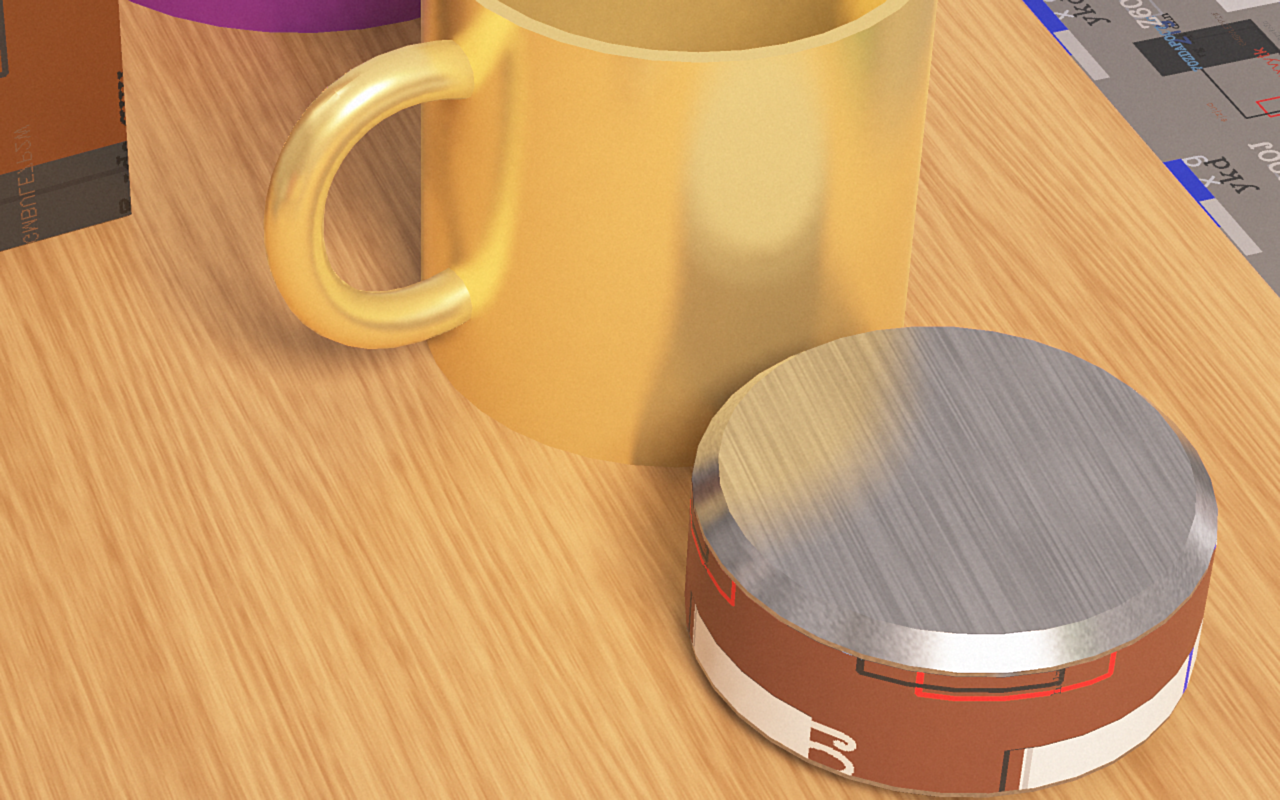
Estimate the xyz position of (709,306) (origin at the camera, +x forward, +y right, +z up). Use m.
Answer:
(0.622, 0.012, 0.016)

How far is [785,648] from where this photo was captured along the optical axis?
57.1 centimetres

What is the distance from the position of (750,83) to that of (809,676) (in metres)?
0.097

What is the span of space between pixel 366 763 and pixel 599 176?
0.342 feet

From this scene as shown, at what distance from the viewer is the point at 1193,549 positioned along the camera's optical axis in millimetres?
580

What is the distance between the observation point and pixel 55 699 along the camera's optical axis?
1.945 feet

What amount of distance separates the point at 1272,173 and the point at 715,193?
1.470 metres

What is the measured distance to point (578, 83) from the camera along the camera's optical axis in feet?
1.958

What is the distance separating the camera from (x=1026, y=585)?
57.0 centimetres

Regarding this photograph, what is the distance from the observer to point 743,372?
63.3cm

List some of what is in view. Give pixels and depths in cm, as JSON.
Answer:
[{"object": "mug", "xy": [626, 202], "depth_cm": 60.9}]

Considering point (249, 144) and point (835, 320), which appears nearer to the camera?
point (835, 320)

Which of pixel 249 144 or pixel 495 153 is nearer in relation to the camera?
pixel 495 153

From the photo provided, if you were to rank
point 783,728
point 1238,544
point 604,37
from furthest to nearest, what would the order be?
point 604,37
point 1238,544
point 783,728

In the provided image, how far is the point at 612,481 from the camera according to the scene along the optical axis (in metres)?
0.640

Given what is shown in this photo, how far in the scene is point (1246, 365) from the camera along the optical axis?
67.2cm

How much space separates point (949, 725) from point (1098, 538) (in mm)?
39

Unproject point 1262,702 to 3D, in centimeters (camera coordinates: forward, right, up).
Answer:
(60.3, 10.2, -5.0)
